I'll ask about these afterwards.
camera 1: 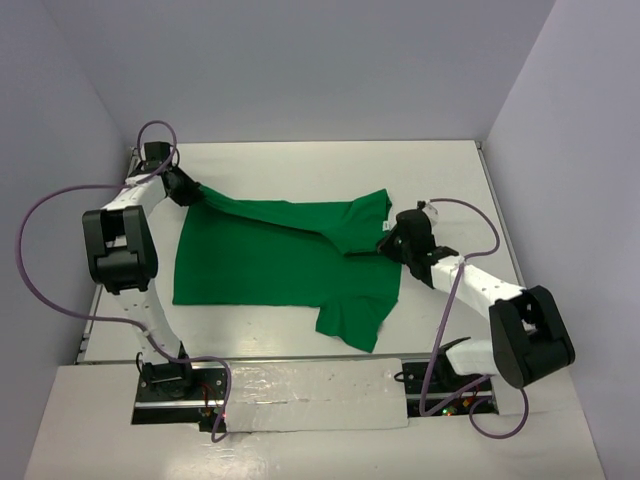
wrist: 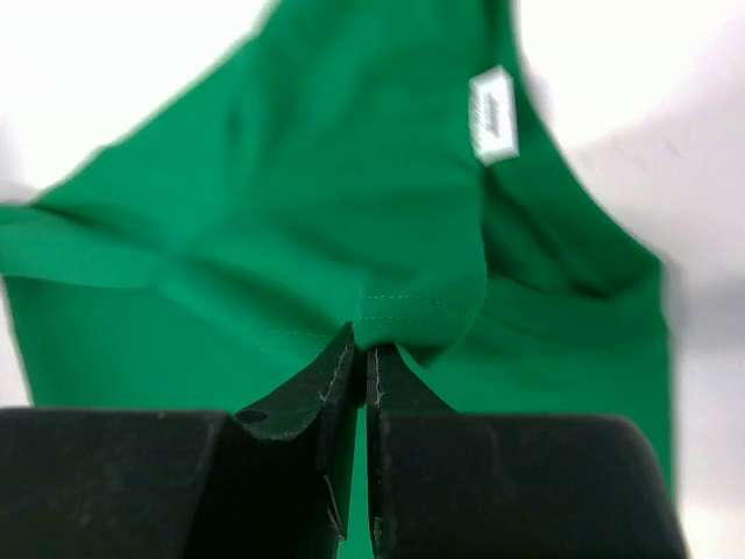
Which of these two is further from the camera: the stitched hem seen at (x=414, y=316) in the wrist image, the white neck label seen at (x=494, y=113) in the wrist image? white neck label
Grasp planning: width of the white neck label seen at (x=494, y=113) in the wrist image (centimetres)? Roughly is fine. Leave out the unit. 2
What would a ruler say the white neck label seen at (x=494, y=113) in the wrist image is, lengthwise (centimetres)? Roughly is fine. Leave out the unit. 4
